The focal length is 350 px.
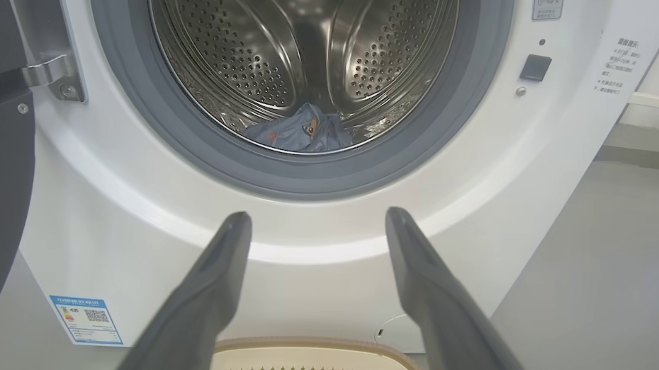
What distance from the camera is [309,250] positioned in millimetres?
402

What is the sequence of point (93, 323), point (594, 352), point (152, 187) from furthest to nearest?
point (594, 352) > point (93, 323) > point (152, 187)

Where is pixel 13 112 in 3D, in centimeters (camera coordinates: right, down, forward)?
(-22.3, -5.2, 23.3)

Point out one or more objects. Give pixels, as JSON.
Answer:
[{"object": "steel drum", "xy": [229, 37]}]

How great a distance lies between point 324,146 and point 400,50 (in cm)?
28.5

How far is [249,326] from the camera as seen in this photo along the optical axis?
46.3cm

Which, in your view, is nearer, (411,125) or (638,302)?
(411,125)

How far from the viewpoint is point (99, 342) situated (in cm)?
47.4

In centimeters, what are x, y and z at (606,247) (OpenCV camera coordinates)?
(71.7, 16.2, 86.8)

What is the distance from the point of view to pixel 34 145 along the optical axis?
0.833 ft

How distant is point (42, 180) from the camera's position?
1.031 feet

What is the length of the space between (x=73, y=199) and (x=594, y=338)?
85.9cm

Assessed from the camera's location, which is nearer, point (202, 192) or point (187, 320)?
point (187, 320)

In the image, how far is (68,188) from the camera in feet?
1.054

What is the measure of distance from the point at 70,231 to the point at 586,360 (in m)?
0.810

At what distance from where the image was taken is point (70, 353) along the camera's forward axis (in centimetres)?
48.0

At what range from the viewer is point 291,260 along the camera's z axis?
0.396 meters

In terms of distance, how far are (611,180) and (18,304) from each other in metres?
1.632
